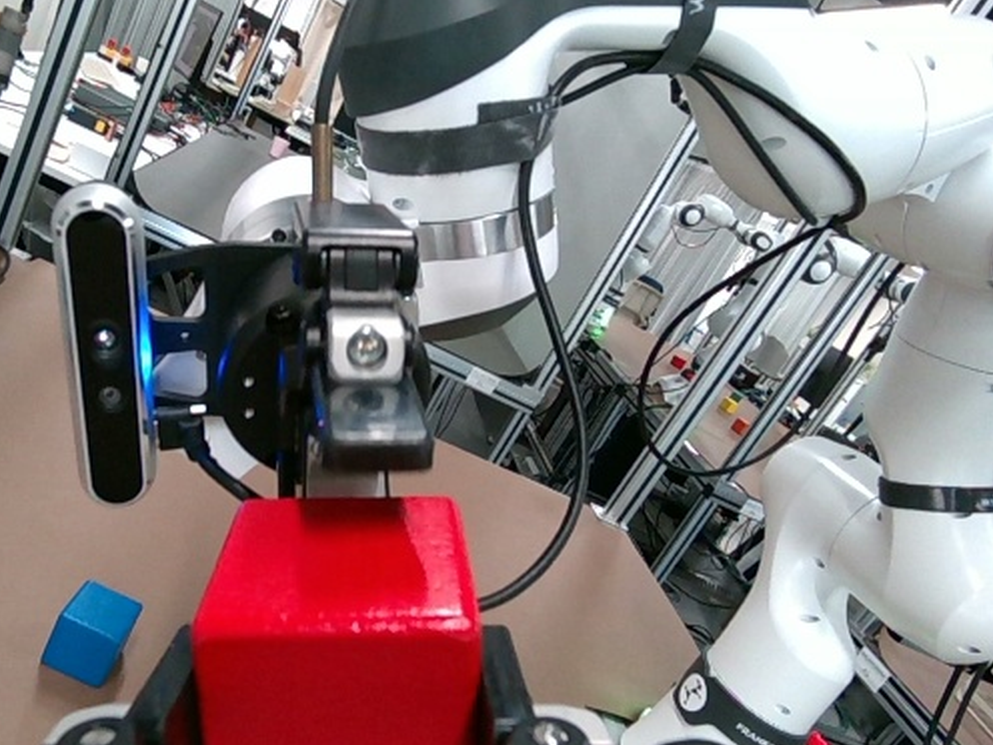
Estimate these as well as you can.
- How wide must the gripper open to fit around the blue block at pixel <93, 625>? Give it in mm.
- approximately 52 mm
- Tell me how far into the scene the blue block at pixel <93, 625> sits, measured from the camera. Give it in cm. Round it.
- approximately 58 cm
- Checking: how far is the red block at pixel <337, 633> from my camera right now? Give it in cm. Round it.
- approximately 13 cm
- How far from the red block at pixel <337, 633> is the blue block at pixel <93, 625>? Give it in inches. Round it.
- approximately 20 in
